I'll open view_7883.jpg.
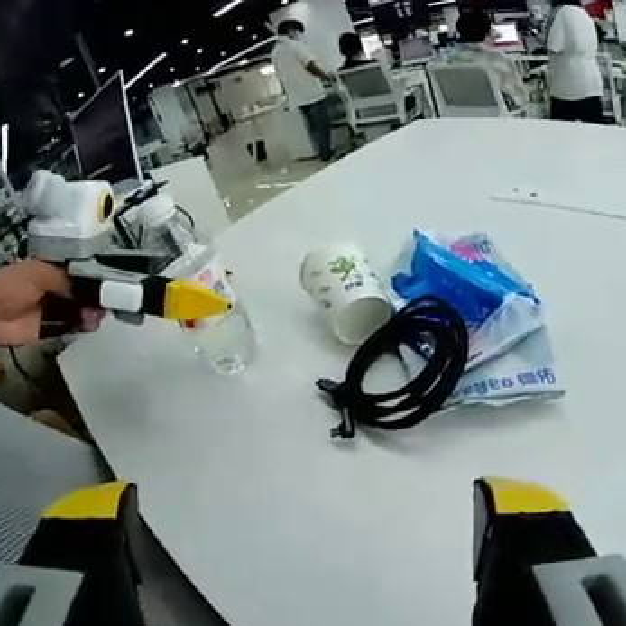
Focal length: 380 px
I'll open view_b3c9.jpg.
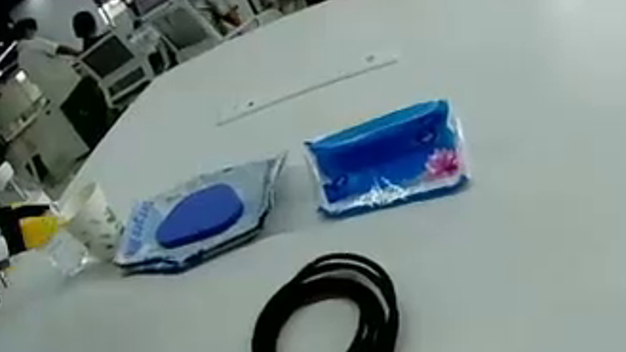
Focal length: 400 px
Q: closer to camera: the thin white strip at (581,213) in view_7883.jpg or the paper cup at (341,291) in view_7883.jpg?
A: The paper cup
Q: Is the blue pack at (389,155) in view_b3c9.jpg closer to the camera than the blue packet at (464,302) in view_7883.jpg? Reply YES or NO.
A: NO
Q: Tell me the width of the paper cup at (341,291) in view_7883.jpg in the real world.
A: 5.6 cm
